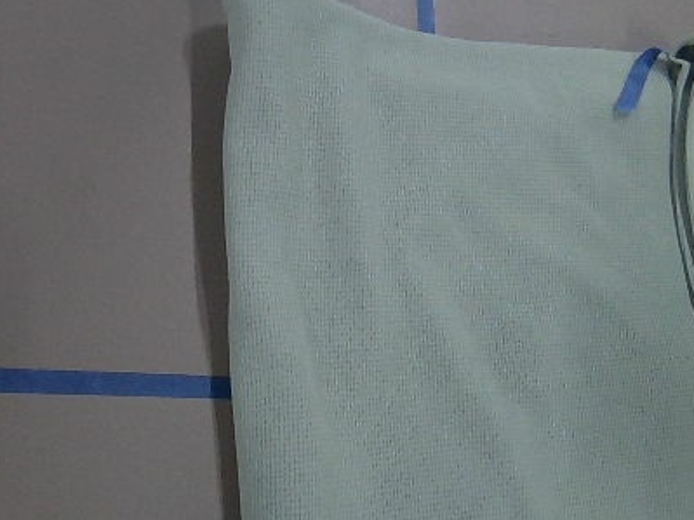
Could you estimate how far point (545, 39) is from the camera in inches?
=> 18.6 inches.
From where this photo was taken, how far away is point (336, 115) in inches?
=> 16.0 inches.
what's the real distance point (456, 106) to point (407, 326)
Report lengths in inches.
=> 4.9 inches.
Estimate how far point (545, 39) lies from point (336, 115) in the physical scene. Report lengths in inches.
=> 5.7 inches.
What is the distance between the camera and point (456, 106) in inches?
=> 17.1 inches.
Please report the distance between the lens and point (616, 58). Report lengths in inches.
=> 19.0 inches.
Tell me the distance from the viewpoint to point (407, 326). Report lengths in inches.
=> 15.1 inches.
